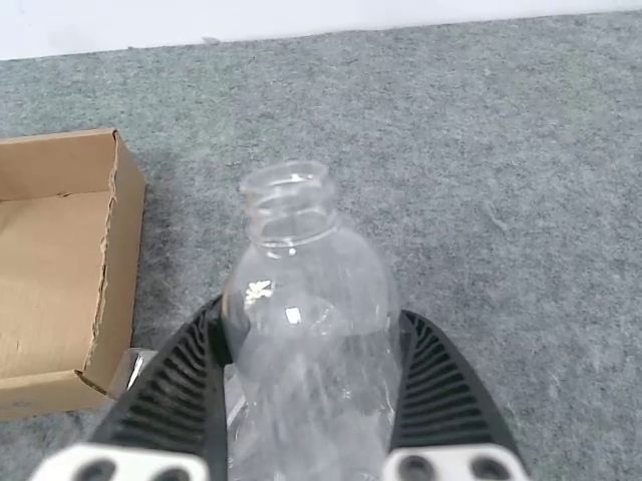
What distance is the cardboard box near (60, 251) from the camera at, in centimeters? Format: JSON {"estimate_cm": 30.6}
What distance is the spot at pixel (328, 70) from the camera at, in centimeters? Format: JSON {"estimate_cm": 39.3}
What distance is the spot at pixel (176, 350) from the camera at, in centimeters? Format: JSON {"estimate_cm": 10.5}
